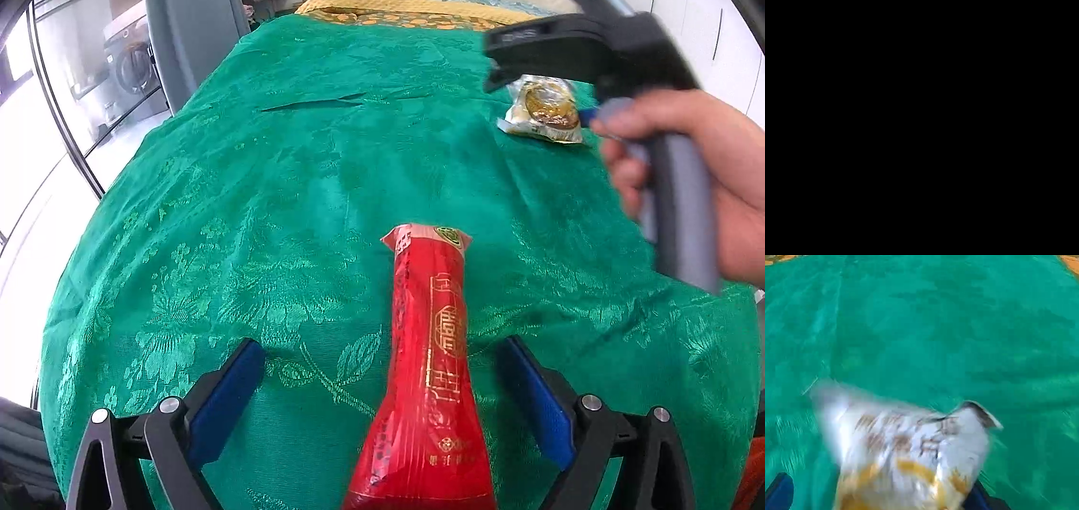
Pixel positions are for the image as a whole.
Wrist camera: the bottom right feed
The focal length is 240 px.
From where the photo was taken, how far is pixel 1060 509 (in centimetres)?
10.1

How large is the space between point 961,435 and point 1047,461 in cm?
7.4

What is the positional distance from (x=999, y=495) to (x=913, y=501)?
0.058 m

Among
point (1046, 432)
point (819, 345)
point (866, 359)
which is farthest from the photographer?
point (819, 345)

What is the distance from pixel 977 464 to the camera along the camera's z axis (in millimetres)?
83

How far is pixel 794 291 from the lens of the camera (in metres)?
0.297

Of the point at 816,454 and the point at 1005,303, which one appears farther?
the point at 1005,303

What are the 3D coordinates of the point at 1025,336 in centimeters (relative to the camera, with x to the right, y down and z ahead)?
(8.9, -4.1, 18.5)

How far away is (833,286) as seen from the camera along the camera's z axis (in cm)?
27.6

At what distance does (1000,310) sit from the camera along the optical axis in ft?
0.682

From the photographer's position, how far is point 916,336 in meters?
0.195

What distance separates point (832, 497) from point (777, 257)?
614 mm

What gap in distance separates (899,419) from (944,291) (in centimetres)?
17.9

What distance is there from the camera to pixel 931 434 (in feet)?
0.289

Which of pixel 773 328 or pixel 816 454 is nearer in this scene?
pixel 816 454

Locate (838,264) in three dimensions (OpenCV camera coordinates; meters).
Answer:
(-0.124, -0.198, 0.331)

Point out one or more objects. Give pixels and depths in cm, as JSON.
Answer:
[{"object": "crinkled white-and-yellow snack packet", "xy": [904, 488], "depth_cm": 8.2}]

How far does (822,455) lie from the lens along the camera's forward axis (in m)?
0.136
